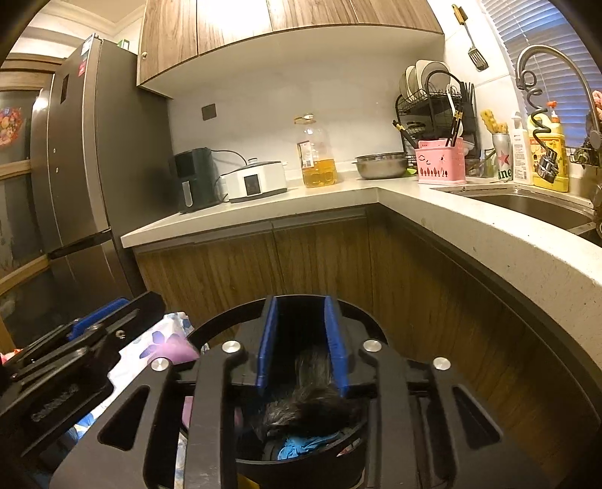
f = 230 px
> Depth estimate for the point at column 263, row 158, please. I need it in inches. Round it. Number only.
46
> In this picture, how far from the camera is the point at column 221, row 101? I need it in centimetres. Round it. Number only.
108
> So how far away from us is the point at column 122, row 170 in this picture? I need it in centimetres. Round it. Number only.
75
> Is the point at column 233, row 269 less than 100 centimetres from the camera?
Yes.
